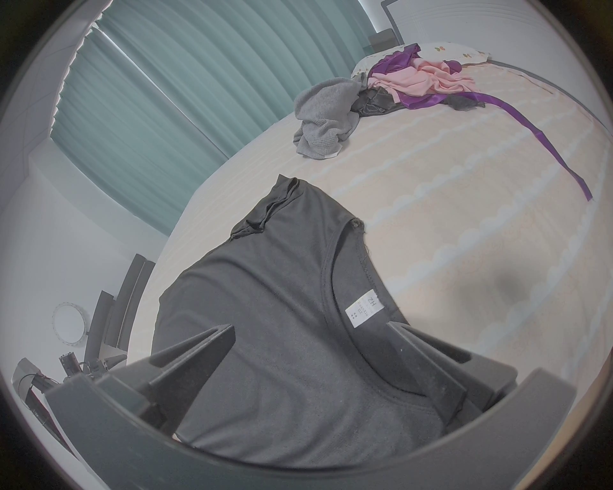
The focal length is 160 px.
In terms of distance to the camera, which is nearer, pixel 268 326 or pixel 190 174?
pixel 268 326

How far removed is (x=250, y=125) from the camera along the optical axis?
1.204 m

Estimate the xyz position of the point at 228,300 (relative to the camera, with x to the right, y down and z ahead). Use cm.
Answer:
(-11.9, 8.4, 23.3)

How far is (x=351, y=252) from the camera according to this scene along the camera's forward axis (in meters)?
0.170

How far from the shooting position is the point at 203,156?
1336 millimetres

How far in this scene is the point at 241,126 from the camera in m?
1.194

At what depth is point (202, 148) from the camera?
4.180 ft

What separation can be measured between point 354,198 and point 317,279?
0.116 metres

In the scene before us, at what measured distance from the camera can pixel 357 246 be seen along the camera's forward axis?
0.554 ft

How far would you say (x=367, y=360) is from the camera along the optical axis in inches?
4.33

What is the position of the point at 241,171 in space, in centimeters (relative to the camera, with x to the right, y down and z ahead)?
(-26.0, -30.1, 61.3)

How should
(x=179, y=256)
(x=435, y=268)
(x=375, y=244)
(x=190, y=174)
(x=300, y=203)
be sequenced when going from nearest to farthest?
(x=435, y=268), (x=375, y=244), (x=300, y=203), (x=179, y=256), (x=190, y=174)

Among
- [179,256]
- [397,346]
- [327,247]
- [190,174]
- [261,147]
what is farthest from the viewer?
[190,174]

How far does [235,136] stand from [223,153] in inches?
8.26

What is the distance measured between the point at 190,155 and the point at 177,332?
1715 millimetres

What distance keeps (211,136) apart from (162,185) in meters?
0.878

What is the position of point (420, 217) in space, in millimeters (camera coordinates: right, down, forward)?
(116, -28, 147)

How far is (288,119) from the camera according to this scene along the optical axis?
2.628 feet

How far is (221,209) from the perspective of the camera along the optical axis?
1.586ft

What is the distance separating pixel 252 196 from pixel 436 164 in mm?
378

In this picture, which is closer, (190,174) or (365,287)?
(365,287)

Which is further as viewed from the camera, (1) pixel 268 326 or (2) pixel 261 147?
(2) pixel 261 147
